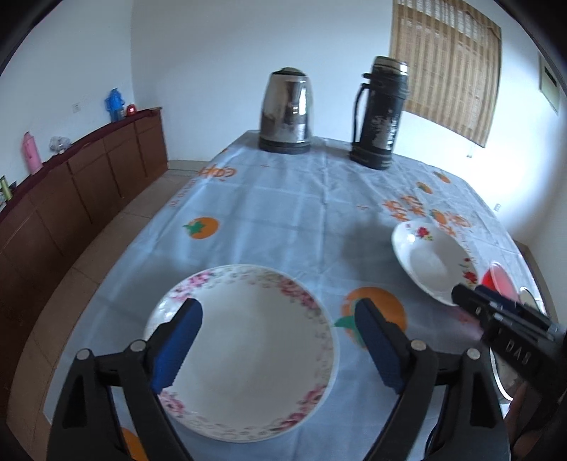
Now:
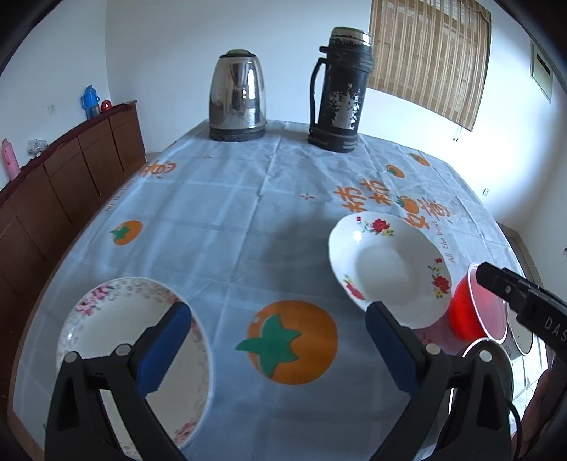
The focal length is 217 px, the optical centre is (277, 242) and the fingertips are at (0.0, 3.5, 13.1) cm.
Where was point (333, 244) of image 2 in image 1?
[396, 245]
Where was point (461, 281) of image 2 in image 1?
[484, 276]
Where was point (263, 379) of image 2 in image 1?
[358, 349]
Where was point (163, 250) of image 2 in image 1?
[249, 245]
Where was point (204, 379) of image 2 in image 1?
[326, 347]
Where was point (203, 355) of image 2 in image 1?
[323, 326]
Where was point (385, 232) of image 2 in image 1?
[426, 237]
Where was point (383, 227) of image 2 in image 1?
[425, 234]
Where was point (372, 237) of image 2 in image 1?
[418, 241]
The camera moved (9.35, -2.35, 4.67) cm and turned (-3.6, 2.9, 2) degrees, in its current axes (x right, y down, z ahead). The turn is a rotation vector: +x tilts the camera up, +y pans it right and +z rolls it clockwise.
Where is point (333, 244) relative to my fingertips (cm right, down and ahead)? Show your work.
Match in image 1: (396, 245)
Lens distortion: too large to triangulate
Estimated depth ≈ 24.2 cm
Right of the camera ≈ 6.4 cm
Down from the camera ≈ 0.3 cm
Offset = (right, down, depth) − fingertips = (6.4, 0.3, 24.2) − (0.0, 3.5, 13.1) = (6.4, -3.2, 11.1) cm
Between the fingers? no
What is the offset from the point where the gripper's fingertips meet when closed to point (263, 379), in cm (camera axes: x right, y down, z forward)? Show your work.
Match in image 1: (358, 349)
Lens distortion: too large to triangulate
Estimated depth ≈ 16.6 cm
Right of the camera ≈ -1.3 cm
Down from the camera ≈ 12.2 cm
Offset = (right, down, depth) − fingertips = (-1.3, 12.2, 16.6) − (0.0, 3.5, 13.1) = (-1.3, 8.7, 3.5) cm
Between the fingers? no
